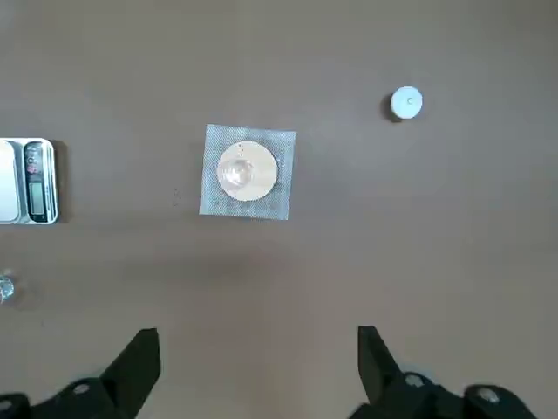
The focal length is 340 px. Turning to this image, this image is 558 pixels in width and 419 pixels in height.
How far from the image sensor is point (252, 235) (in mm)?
612

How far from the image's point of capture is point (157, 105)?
0.59 metres

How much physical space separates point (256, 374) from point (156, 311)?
224 millimetres

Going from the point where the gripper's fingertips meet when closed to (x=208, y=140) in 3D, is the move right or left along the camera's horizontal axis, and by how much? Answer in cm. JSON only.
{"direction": "left", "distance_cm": 9.2}

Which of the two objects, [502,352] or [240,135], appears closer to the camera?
[240,135]

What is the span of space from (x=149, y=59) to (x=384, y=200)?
0.48m

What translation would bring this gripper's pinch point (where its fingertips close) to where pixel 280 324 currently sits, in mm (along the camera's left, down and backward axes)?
(-9, 157, -475)

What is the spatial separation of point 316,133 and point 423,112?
0.620 feet

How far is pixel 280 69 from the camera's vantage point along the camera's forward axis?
580 mm

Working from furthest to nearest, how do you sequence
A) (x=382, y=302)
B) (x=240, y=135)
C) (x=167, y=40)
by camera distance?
(x=382, y=302) → (x=167, y=40) → (x=240, y=135)

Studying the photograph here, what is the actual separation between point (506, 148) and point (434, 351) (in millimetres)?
393

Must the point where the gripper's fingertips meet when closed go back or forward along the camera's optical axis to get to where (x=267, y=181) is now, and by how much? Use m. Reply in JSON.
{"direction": "forward", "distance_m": 0.319}

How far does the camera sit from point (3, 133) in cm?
59.4

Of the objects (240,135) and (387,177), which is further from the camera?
(387,177)

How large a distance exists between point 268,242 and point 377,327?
0.855 ft

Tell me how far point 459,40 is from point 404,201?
0.945ft

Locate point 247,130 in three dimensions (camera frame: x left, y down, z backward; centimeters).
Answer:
(4.6, -11.3, -47.5)

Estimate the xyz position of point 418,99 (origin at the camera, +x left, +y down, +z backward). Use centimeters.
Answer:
(-22.9, -18.3, -55.4)

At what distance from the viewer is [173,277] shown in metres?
0.62

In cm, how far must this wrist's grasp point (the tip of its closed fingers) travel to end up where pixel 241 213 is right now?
33.4

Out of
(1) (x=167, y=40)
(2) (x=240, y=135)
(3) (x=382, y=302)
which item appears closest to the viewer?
(2) (x=240, y=135)

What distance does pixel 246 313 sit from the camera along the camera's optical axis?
0.63m

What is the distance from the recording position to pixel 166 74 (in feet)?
1.91

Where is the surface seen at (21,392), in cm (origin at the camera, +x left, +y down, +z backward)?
(49.7, 34.8, -64.6)

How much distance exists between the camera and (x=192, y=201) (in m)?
0.61

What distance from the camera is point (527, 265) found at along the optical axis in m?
0.61
